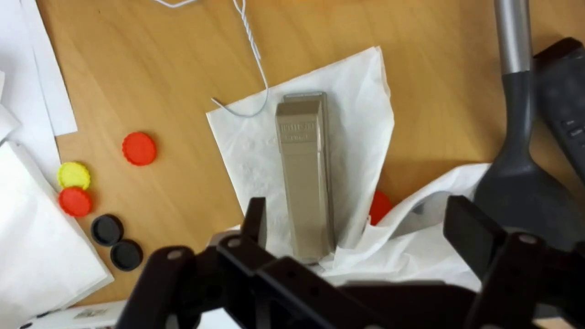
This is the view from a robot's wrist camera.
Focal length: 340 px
Query: Tell me which of the red plastic cap seen at (139, 149) and the white paper napkin seen at (358, 132) is more distant from the lens.
Result: It would be the red plastic cap.
Query: distance camera the black spatula seen at (521, 183)
I need it in cm. A rough figure will do.
Result: It's about 27 centimetres away.
Query: Can you tell how far the bench seen at (173, 69) is from the camera? I need it in cm. A rough figure will do.
Result: About 31 centimetres.
Query: What depth would a depth sensor at the camera report for point (496, 165)? I need it in cm. A rough figure will do.
Result: Estimated at 28 centimetres.
Query: Depth of point (364, 179) from the viewer? I need it in cm. A rough figure will do.
Result: Its depth is about 28 centimetres.
Query: Are the camera and point (347, 133) separated by more than 10 centimetres?
Result: Yes.
